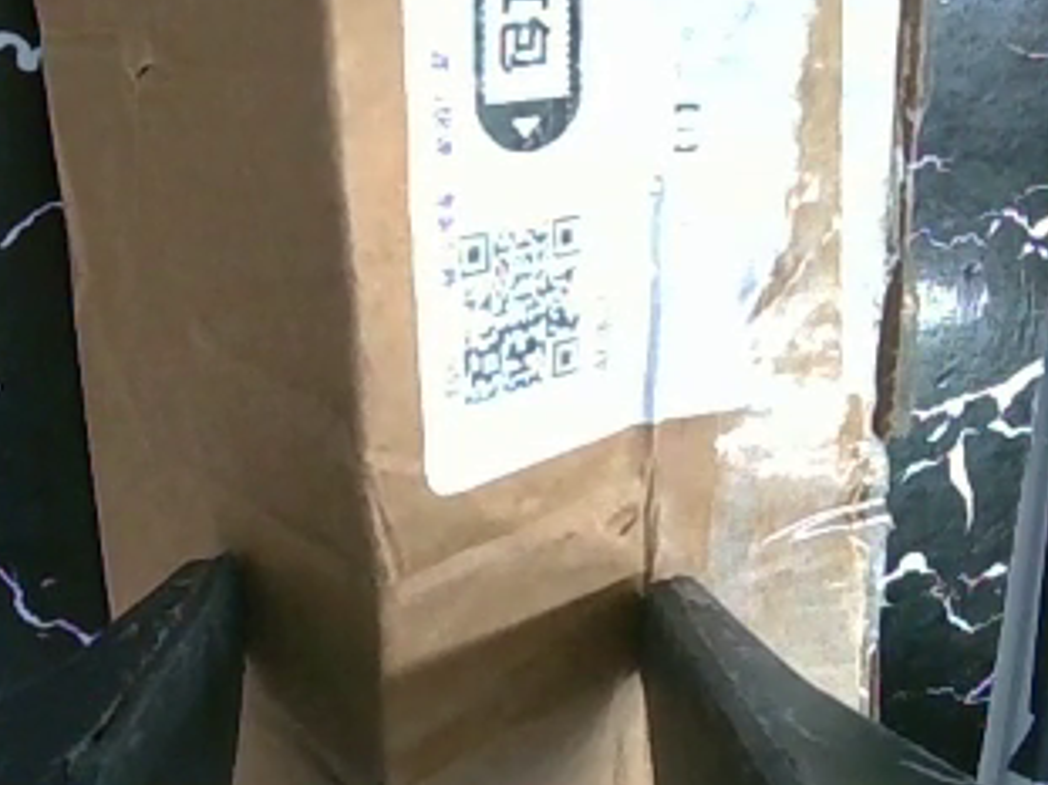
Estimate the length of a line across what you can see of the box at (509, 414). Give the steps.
True span ~ 9.5 cm
Endpoints: (89, 414), (884, 414)
Span in the image = 884 - 89 = 795 px
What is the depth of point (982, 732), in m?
0.319
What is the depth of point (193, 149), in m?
0.124
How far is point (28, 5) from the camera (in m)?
0.158
